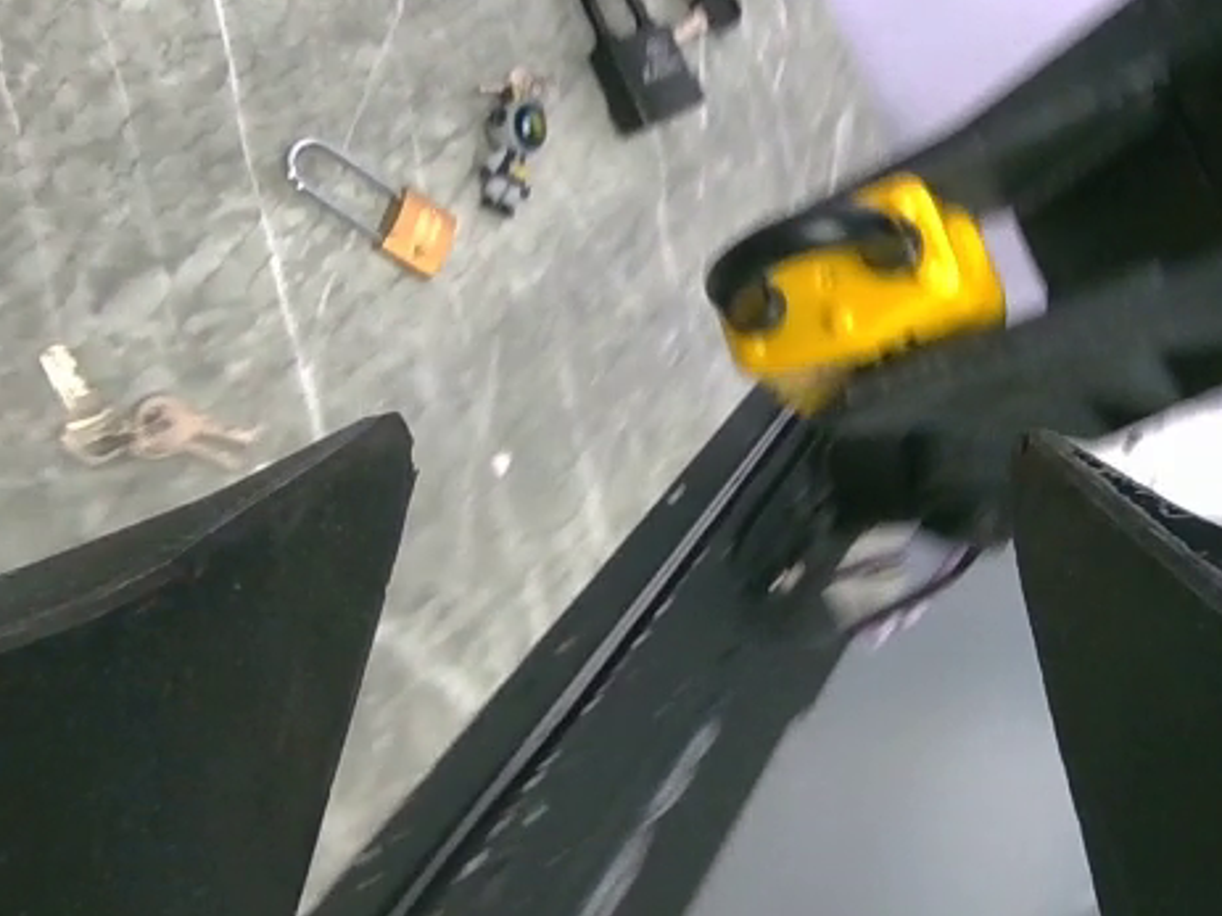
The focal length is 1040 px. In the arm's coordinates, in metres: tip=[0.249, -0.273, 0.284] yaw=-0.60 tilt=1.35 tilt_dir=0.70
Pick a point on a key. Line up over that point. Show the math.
Key: pixel (167, 426)
Going straight down, the gripper lands at: (53, 561)
Gap right in the picture ≈ 0.024 m
Gap up in the picture ≈ 0.047 m
Picture right, in the arm's axes = (cos(yaw), sin(yaw)) = (cos(-0.60), sin(-0.60)) = (0.825, -0.565)
Picture up, in the arm's axes = (-sin(yaw), cos(yaw)) = (0.565, 0.825)
Move = gap right × picture right + gap up × picture up = 0.024 × (0.825, -0.565) + 0.047 × (0.565, 0.825) = (0.046, 0.025) m
Target = tip + move = (0.249, -0.273) + (0.046, 0.025) = (0.295, -0.248) m
Distance to move = √(0.046² + 0.025²) = 0.052 m
Lined up before the move (within 0.02 m)? 0.052 ≥ 0.02, so no
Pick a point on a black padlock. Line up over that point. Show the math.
Black padlock: pixel (642, 75)
Going straight down, the gripper lands at: (53, 561)
Gap right in the picture ≈ 0.204 m
Gap up in the picture ≈ 0.260 m
Picture right, in the arm's axes = (cos(yaw), sin(yaw)) = (cos(-0.60), sin(-0.60)) = (0.825, -0.565)
Picture up, in the arm's axes = (-sin(yaw), cos(yaw)) = (0.565, 0.825)
Move = gap right × picture right + gap up × picture up = 0.204 × (0.825, -0.565) + 0.260 × (0.565, 0.825) = (0.315, 0.099) m
Target = tip + move = (0.249, -0.273) + (0.315, 0.099) = (0.564, -0.174) m
Distance to move = √(0.315² + 0.099²) = 0.330 m
Lined up before the move (within 0.02 m)? 0.330 ≥ 0.02, so no
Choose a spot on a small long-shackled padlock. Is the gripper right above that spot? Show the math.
Small long-shackled padlock: pixel (415, 233)
Going straight down, the gripper lands at: (53, 561)
Gap right in the picture ≈ 0.100 m
Gap up in the picture ≈ 0.140 m
Picture right, in the arm's axes = (cos(yaw), sin(yaw)) = (cos(-0.60), sin(-0.60)) = (0.825, -0.565)
Picture up, in the arm's axes = (-sin(yaw), cos(yaw)) = (0.565, 0.825)
Move = gap right × picture right + gap up × picture up = 0.100 × (0.825, -0.565) + 0.140 × (0.565, 0.825) = (0.162, 0.059) m
Target = tip + move = (0.249, -0.273) + (0.162, 0.059) = (0.411, -0.214) m
Distance to move = √(0.162² + 0.059²) = 0.172 m
Lined up (within 0.02 m)? 0.172 ≥ 0.02, so no
